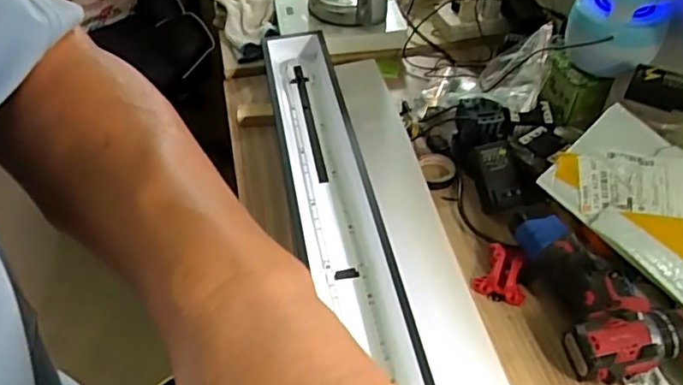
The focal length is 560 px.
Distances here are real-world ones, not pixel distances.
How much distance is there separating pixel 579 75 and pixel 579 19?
3.02 inches

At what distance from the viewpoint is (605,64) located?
30.11 inches

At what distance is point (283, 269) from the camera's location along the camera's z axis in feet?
0.629

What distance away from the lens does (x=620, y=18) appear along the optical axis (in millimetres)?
730

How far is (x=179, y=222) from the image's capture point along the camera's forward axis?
0.626 feet

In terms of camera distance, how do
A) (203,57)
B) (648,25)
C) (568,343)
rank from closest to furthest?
(568,343)
(648,25)
(203,57)

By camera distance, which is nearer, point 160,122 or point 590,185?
point 160,122

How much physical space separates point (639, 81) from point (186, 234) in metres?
0.681

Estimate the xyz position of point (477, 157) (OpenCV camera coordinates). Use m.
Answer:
(0.175, -0.045, 0.723)

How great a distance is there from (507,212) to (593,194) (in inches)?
3.98

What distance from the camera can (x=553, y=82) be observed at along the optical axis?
819mm

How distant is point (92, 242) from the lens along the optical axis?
0.228 m

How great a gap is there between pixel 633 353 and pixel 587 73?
0.408 metres

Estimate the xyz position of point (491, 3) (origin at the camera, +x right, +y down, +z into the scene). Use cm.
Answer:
(26.4, -33.2, 98.3)

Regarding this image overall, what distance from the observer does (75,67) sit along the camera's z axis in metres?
0.249

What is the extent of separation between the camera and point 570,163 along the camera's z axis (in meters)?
0.657

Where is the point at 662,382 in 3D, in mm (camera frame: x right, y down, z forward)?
(324, 192, 567)

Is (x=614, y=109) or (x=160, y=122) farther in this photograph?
(x=614, y=109)

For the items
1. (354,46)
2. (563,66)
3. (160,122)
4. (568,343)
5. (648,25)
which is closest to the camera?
(160,122)

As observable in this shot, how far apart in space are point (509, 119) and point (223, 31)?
0.504 metres

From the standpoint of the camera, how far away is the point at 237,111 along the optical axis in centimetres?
84.3

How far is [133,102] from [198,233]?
3.64 inches

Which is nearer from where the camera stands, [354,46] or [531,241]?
[531,241]
